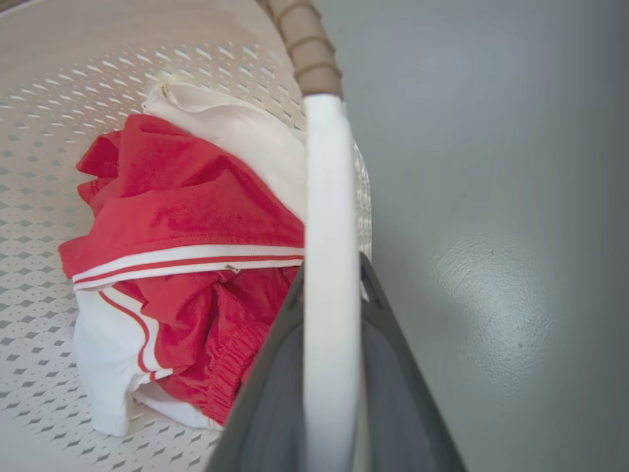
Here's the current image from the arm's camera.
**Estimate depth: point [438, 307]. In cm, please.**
The camera is 25.0cm from point [438, 307].

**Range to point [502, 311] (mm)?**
About 236mm from the camera.

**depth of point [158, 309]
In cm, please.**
Maybe 18.4cm.

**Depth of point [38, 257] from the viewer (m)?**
About 0.232m from the camera.

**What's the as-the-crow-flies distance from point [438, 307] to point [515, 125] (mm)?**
They're about 158mm apart.

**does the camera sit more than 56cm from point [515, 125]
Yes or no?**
No.

